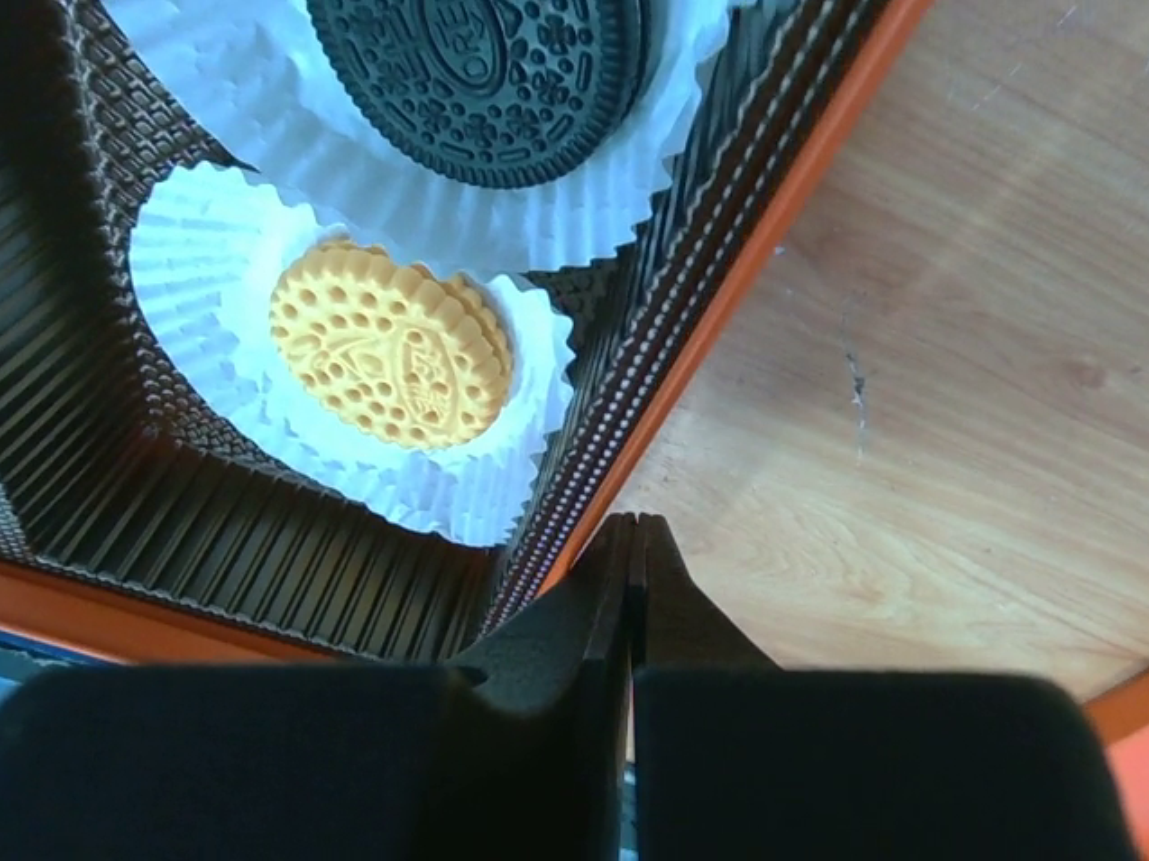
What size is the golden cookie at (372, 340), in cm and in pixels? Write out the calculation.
Real size ≈ 4.6 cm
Endpoints: (273, 303), (508, 391)
Size in pixels = sqrt((508 - 273)^2 + (391 - 303)^2) = 251 px
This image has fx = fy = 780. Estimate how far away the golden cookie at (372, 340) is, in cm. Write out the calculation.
Depth = focal length * real size / size in pixels = 780 * 4.6 / 251 = 14.3 cm
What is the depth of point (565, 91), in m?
0.114
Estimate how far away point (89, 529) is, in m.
0.184
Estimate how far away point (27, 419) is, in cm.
16.0
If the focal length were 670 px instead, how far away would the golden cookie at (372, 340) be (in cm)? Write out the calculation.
Depth = focal length * real size / size in pixels = 670 * 4.6 / 251 = 12.3 cm
